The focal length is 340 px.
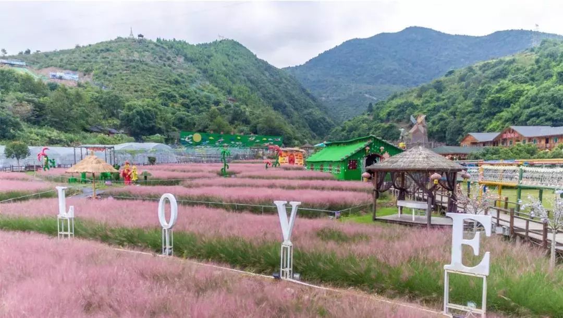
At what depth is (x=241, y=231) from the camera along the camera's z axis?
7.65 m

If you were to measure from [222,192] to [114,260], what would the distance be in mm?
9091

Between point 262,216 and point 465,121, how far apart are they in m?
66.8

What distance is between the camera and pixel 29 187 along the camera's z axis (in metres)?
15.5

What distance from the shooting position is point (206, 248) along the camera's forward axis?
23.2 feet

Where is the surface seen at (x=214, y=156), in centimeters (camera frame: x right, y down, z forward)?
(-847, -33, 4278)

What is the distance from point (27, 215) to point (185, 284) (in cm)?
802

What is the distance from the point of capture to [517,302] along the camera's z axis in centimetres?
464

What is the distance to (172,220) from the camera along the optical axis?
6.18 m

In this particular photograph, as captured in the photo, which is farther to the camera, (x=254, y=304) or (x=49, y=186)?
(x=49, y=186)

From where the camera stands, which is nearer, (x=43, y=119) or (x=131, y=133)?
(x=43, y=119)

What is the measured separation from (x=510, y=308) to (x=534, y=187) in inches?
415

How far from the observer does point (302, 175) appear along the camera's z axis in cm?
2075

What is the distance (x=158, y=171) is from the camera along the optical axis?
25.2 m

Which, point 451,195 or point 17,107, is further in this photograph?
point 17,107

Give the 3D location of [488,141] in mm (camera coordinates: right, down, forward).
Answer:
(30955, -2648, 50531)

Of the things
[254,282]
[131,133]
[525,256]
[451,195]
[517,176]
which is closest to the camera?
[254,282]

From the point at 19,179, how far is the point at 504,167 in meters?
25.2

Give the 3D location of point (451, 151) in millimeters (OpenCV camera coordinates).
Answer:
(23059, -1063, 45969)

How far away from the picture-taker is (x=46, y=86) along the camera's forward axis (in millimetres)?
68000

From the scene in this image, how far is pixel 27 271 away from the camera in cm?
456

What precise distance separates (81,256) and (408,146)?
29136 mm

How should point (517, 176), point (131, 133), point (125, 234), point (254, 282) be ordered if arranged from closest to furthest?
point (254, 282)
point (125, 234)
point (517, 176)
point (131, 133)
